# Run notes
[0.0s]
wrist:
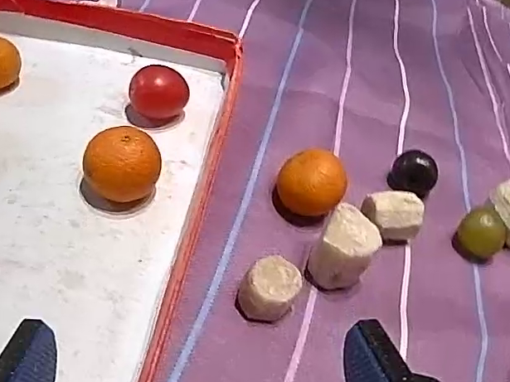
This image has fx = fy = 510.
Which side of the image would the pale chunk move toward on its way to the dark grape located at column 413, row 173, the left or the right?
right

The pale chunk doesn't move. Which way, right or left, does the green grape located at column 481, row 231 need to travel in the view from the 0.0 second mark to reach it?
left

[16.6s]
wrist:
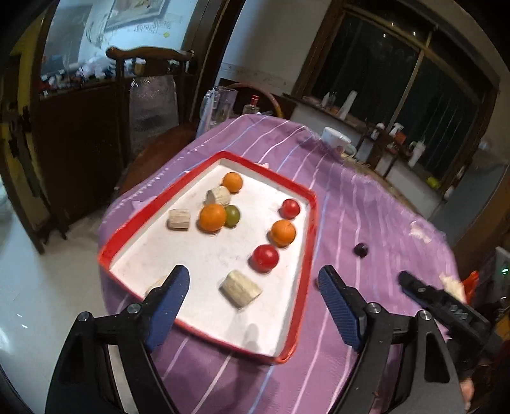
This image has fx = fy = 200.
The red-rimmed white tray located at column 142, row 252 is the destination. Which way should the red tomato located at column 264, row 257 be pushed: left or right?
left

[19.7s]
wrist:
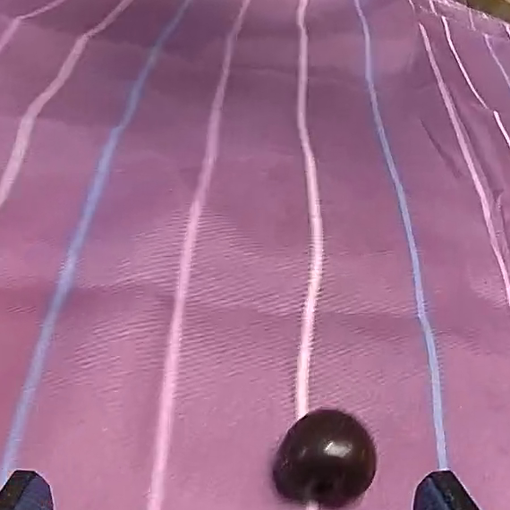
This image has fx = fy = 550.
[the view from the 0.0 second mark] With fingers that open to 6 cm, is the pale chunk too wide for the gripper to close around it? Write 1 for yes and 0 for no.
0

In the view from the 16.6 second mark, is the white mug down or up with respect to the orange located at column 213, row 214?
up

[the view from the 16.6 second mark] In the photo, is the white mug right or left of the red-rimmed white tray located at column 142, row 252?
right

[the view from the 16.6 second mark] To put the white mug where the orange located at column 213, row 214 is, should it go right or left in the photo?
left

